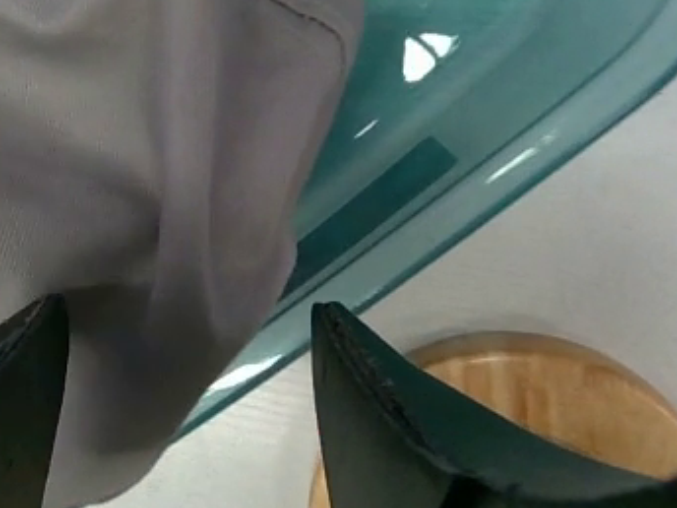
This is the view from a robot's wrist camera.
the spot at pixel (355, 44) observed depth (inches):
7.0
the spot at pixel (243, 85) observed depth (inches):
6.0
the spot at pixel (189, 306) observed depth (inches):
5.6
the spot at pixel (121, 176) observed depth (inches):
5.7
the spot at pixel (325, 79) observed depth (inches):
6.7
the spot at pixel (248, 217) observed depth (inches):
6.0
